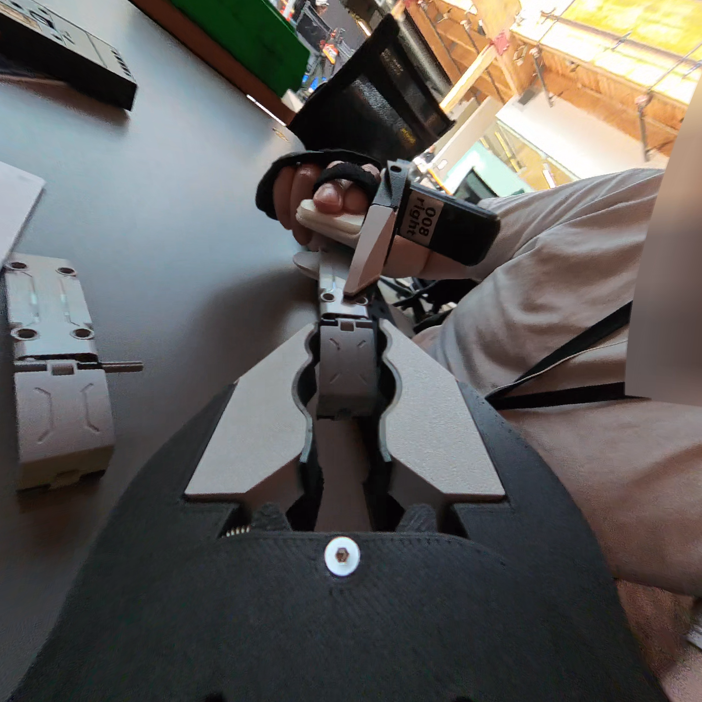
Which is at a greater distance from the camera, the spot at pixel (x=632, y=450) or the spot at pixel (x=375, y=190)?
the spot at pixel (x=632, y=450)
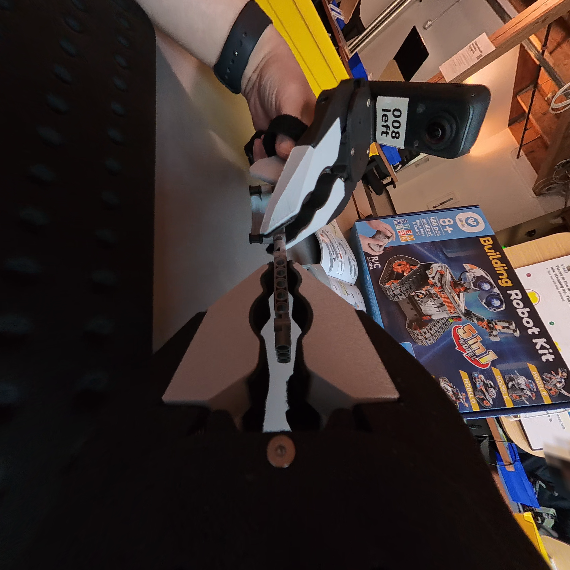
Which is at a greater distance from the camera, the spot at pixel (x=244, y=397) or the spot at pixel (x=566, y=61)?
the spot at pixel (x=566, y=61)
